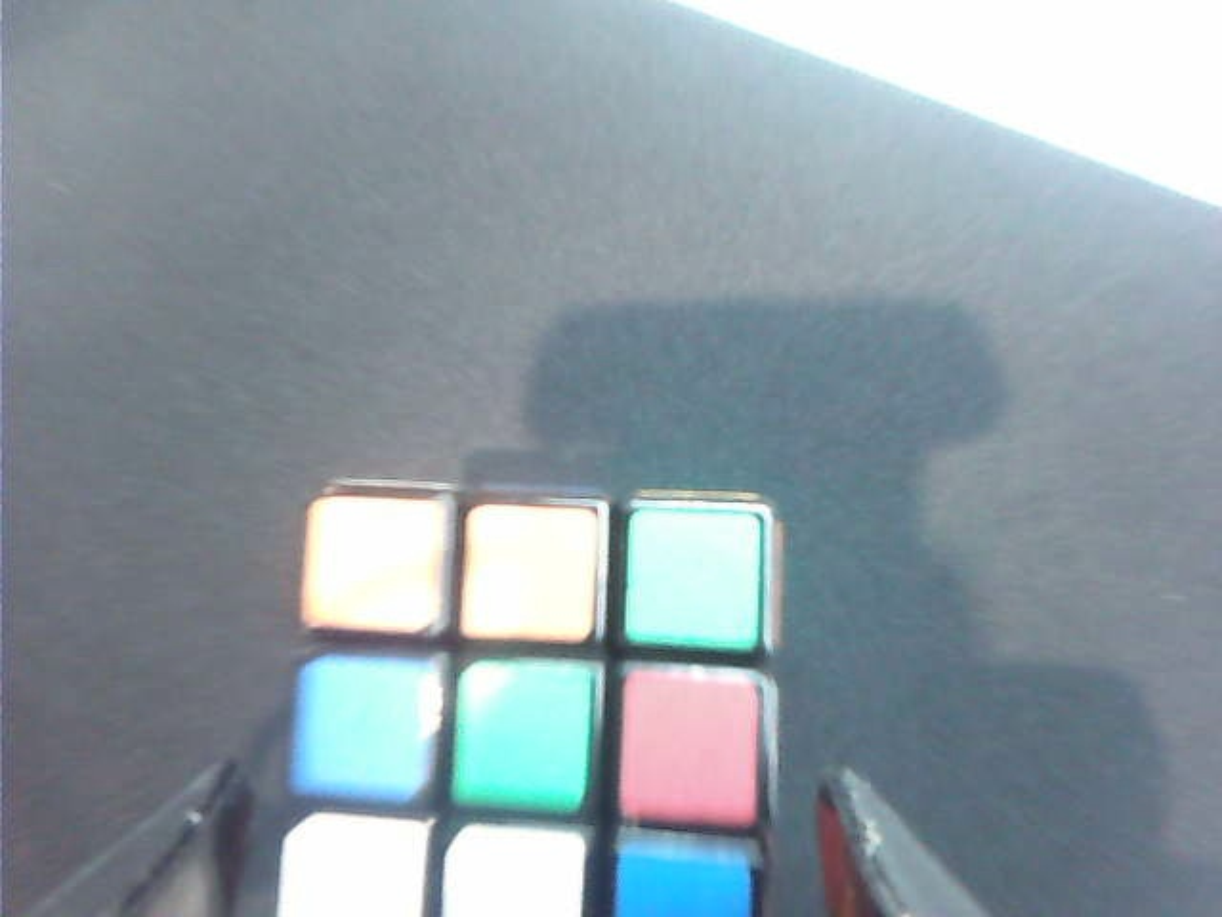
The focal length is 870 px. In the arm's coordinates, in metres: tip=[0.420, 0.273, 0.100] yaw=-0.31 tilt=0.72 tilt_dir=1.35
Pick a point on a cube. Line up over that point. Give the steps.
Cube: pixel (537, 652)
Going straight down, the gripper lands at: (547, 785)
Error right in the image: about -0.001 m
Error up in the image: about 0.014 m
Image right, in the arm's axes = (cos(yaw), sin(yaw)) = (cos(-0.31), sin(-0.31)) = (0.952, -0.305)
Image up, in the arm's axes = (-sin(yaw), cos(yaw)) = (0.305, 0.952)
Move = error right * image right + error up * image up = -0.001 * (0.952, -0.305) + 0.014 * (0.305, 0.952) = (0.003, 0.014) m
Target = tip + move = (0.420, 0.273) + (0.003, 0.014) = (0.423, 0.287) m
Distance to move = sqrt(0.003^2 + 0.014^2) = 0.014 m
Lined up already (within 0.02 m)? 0.014 < 0.02, so yes
